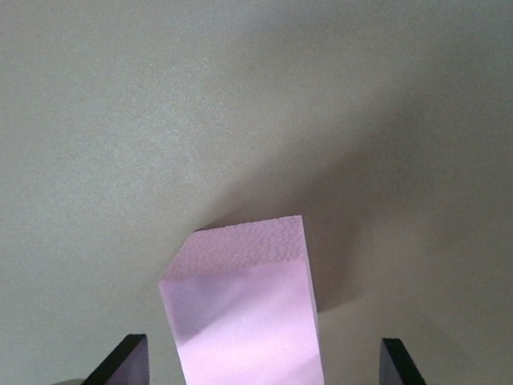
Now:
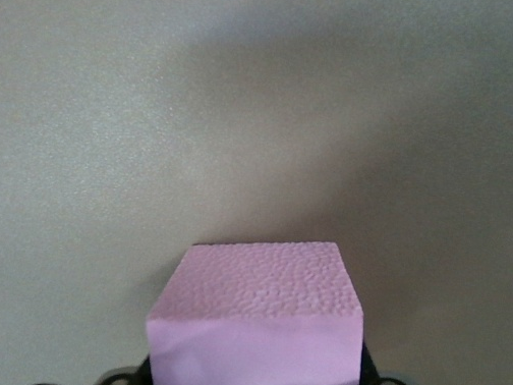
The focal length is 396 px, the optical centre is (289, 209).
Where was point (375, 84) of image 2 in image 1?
[315, 88]
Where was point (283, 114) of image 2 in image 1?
[250, 123]
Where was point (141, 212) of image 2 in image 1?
[159, 212]
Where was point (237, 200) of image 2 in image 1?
[227, 192]
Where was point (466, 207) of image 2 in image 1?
[407, 171]
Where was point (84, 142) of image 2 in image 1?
[110, 166]
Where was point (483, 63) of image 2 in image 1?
[397, 58]
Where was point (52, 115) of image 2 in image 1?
[85, 151]
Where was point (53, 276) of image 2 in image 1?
[103, 269]
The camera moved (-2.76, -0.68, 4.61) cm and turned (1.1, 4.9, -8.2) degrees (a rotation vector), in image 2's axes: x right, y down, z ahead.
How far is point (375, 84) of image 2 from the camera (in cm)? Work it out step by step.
Match in image 1: (315, 88)
Lens distortion: small
Corrected for the turn = (315, 88) rotated by (-1.1, -4.9, 8.2) degrees = (297, 99)
Disparity in x = 297 - 375 = -78 px
Pixels from centre = 297 - 289 = 8 px
Depth = (focal length * move right - pixels from centre * move ahead) / disparity = (396 * (-2.76) - 8 * 4.61) / (-78) = (-1092.96 - 36.88) / (-78) = -1129.84 / (-78) = 14.5 cm
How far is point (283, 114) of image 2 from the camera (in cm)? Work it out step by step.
Match in image 1: (250, 123)
Lens distortion: small
Corrected for the turn = (250, 123) rotated by (-1.1, -4.9, 8.2) degrees = (228, 123)
Disparity in x = 228 - 283 = -55 px
Pixels from centre = 228 - 289 = -61 px
Depth = (focal length * move right - pixels from centre * move ahead) / disparity = (396 * (-2.76) - (-61) * 4.61) / (-55) = (-1092.96 - (-281.21)) / (-55) = -811.75 / (-55) = 14.8 cm
